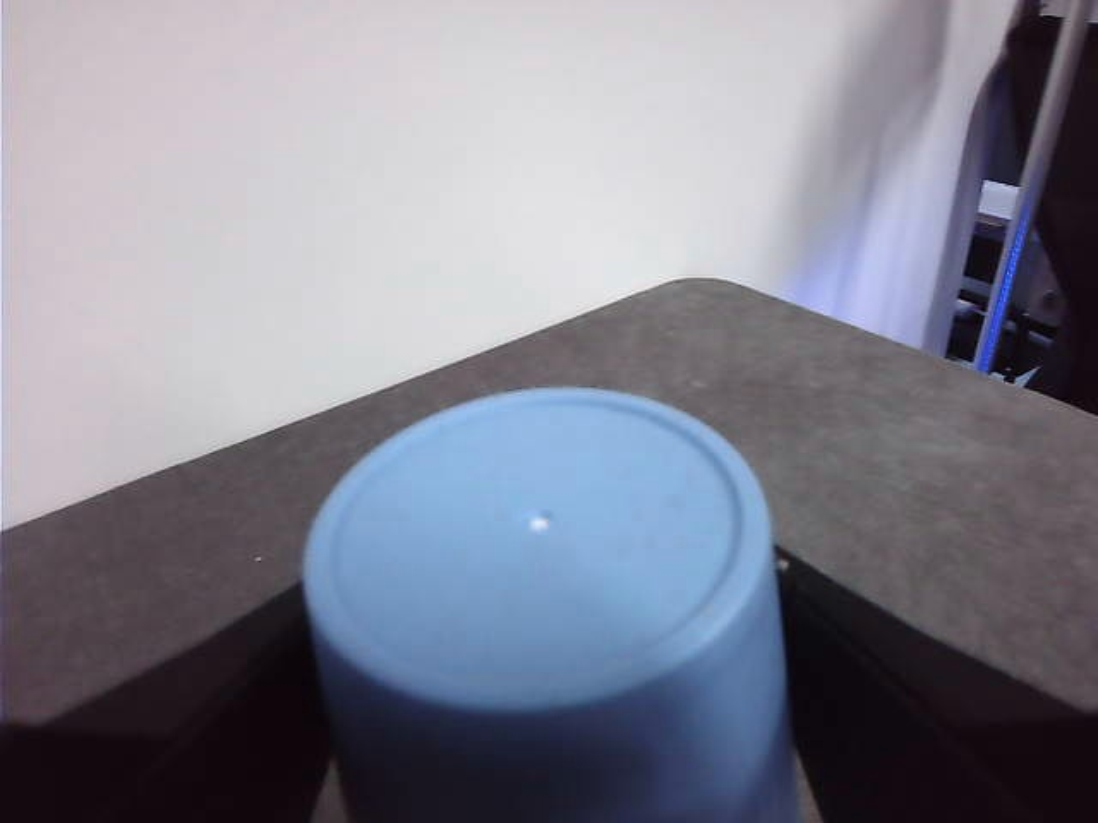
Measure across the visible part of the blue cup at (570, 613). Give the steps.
Physical span ≈ 5.0 cm
Opposite edges: (314, 636), (775, 595)
Span in the image = √((775 - 314)² + (636 - 595)²) = 463 px
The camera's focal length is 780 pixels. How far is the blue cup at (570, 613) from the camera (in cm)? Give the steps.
Depth = focal length × physical span / span in the image = 780 × 5.0 / 463 = 8.4 cm
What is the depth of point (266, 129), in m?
0.531
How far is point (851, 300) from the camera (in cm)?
112.9
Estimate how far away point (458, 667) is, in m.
0.077
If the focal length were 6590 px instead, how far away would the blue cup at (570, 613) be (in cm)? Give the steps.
Depth = focal length × physical span / span in the image = 6590 × 5.0 / 463 = 71.2 cm
